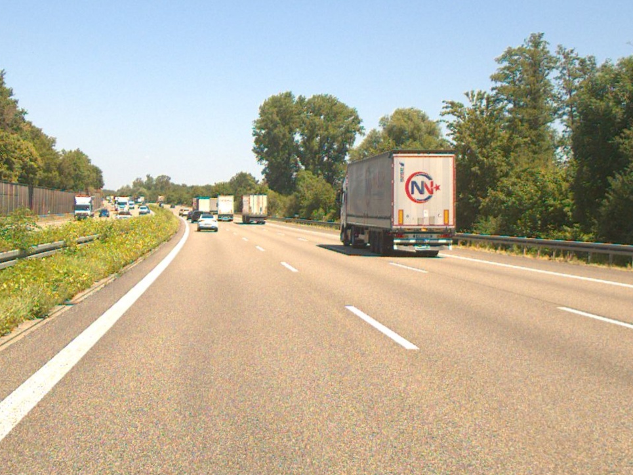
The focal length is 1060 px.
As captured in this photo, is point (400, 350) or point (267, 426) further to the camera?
point (400, 350)

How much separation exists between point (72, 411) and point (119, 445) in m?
1.23

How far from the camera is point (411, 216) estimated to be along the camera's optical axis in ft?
134

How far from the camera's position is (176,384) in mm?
9837

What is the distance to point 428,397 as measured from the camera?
9376mm

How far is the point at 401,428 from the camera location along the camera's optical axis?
7879 mm

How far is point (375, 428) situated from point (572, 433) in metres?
1.41

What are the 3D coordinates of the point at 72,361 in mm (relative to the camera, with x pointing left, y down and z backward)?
(2616, 1264, -11235)

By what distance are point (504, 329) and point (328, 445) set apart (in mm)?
8213

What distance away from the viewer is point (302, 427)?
774 cm

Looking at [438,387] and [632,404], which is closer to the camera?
[632,404]

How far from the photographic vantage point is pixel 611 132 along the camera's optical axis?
4600 cm

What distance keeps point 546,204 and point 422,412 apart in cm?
4877

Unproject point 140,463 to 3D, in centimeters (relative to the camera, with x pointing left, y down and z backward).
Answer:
(112, 136, -667)

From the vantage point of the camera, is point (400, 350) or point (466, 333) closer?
point (400, 350)

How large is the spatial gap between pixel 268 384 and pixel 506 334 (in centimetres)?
538

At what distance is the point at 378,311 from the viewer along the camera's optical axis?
17616 millimetres

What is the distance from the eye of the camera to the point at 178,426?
25.6 feet

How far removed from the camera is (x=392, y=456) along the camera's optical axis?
6981mm

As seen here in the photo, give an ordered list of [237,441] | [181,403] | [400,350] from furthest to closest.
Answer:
1. [400,350]
2. [181,403]
3. [237,441]

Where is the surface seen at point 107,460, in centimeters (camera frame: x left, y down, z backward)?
(134, 136, -673)

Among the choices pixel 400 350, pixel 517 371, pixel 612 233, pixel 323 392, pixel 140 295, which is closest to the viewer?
pixel 323 392

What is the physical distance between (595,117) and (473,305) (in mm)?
29240
